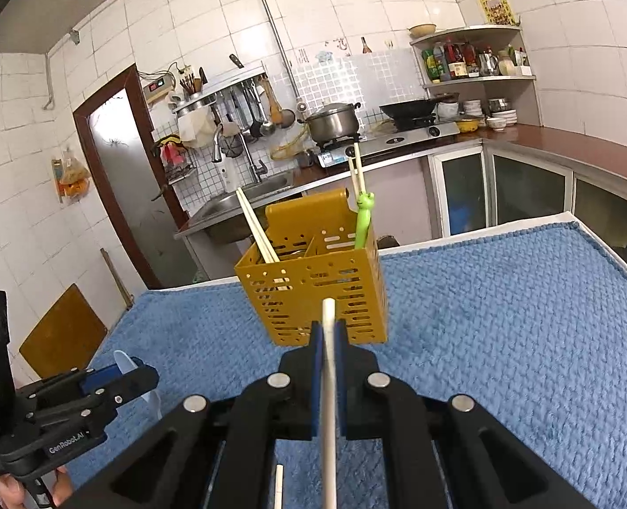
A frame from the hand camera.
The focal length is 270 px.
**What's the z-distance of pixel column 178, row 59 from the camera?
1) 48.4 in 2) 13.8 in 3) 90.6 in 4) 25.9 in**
1) 48.4 in

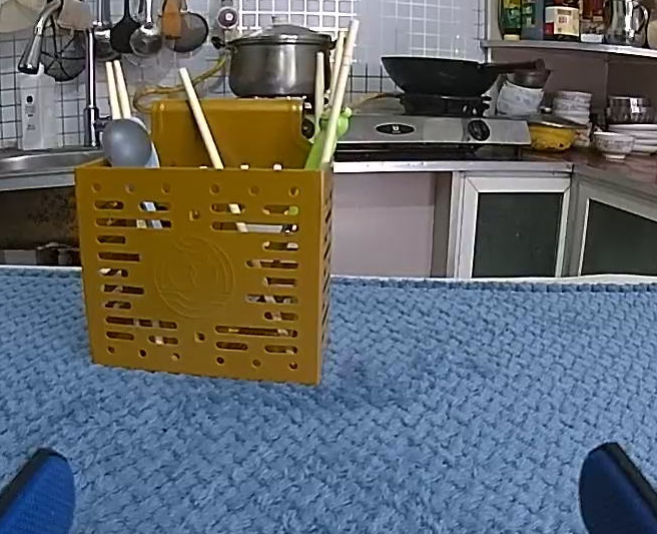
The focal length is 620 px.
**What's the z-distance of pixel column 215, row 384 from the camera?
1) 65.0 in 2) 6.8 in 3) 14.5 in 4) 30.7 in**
3) 14.5 in

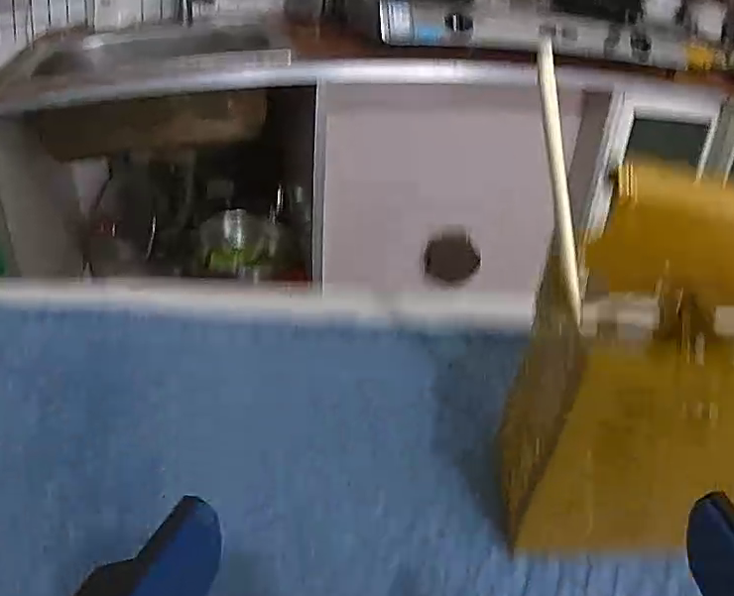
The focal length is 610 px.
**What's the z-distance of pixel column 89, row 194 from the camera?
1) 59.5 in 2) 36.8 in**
1) 59.5 in

